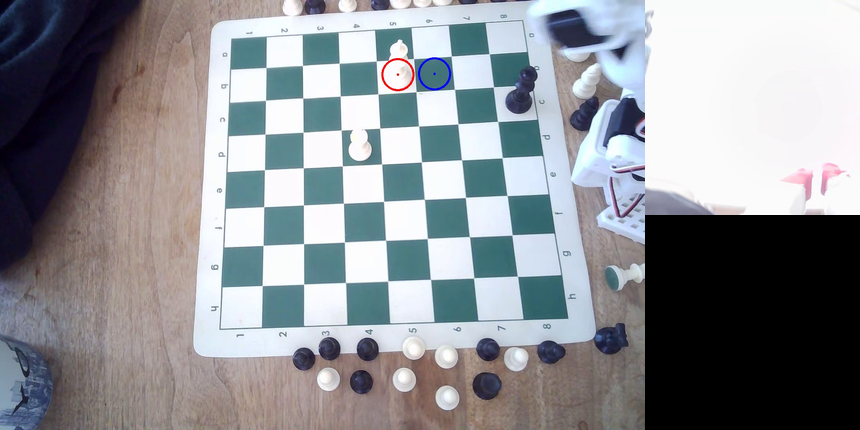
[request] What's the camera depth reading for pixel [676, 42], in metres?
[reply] 1.76 metres
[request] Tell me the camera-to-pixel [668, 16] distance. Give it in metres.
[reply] 1.76 metres
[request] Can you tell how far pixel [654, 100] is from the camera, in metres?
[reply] 1.68 metres
